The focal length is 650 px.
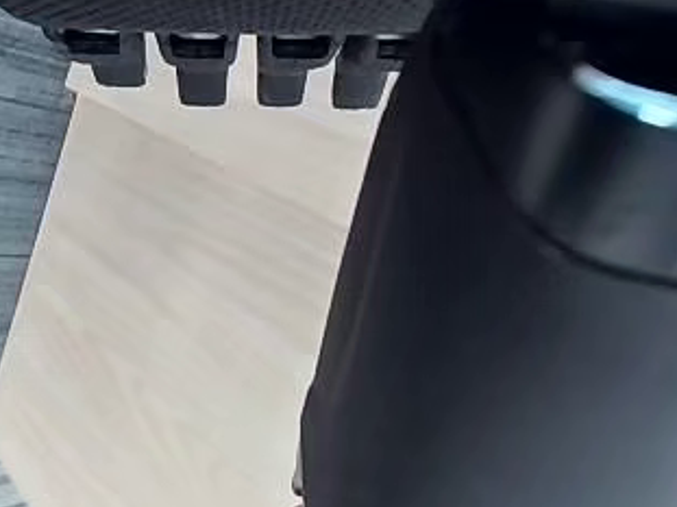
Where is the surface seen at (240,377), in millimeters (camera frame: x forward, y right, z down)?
(518, -78, 96)

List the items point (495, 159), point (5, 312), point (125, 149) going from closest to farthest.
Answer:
point (495, 159)
point (125, 149)
point (5, 312)

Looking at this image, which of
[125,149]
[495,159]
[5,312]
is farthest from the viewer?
[5,312]

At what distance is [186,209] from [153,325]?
11.4 centimetres

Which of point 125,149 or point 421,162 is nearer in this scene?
point 421,162

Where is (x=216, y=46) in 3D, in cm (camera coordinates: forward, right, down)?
(11.9, -2.3, -4.0)

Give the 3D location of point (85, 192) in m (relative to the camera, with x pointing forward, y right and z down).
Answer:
(0.687, -0.279, -0.067)

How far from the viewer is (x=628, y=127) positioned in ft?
0.147

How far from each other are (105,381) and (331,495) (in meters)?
0.634

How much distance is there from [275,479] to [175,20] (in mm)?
467

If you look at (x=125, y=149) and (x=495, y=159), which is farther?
(x=125, y=149)

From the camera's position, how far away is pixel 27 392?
2.516 feet

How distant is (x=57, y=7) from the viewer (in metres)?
0.065

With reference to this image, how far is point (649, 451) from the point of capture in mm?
54

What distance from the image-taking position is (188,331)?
22.20 inches

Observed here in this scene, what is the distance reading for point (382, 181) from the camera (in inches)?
2.45

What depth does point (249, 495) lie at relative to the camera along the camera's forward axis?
0.514 metres

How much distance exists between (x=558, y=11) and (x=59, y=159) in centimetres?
73.5

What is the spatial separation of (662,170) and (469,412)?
0.078ft

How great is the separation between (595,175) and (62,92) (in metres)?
0.708

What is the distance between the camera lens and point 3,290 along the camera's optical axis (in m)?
0.726

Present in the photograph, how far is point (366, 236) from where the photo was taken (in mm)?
65

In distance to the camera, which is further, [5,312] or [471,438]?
[5,312]
